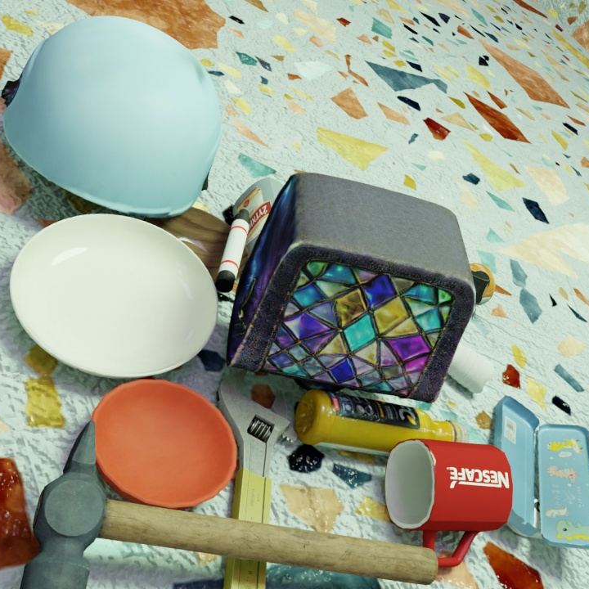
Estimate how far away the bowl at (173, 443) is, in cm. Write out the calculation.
Opposite edges: (95, 443), (236, 443)
Actual span ≈ 11.5 cm
Span in the image = 236 - 95 = 141 px
Focal length ≈ 750 px
Distance = focal length · actual span / span in the image = 750 · 11.5 / 141 = 61.2 cm
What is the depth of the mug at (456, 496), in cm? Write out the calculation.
Opposite edges: (385, 500), (512, 500)
Actual span ≈ 12.2 cm
Span in the image = 512 - 385 = 127 px
Distance = focal length · actual span / span in the image = 750 · 12.2 / 127 = 72.0 cm
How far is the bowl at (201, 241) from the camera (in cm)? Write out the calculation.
Opposite edges: (145, 219), (215, 283)
Actual span ≈ 10.2 cm
Span in the image = √((215 - 145)² + (283 - 219)²) = 95 px
Distance = focal length · actual span / span in the image = 750 · 10.2 / 95 = 80.5 cm
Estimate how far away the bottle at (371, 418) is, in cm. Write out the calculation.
Opposite edges: (294, 413), (468, 440)
Actual span ≈ 17.8 cm
Span in the image = √((468 - 294)² + (440 - 413)²) = 176 px
Distance = focal length · actual span / span in the image = 750 · 17.8 / 176 = 75.9 cm
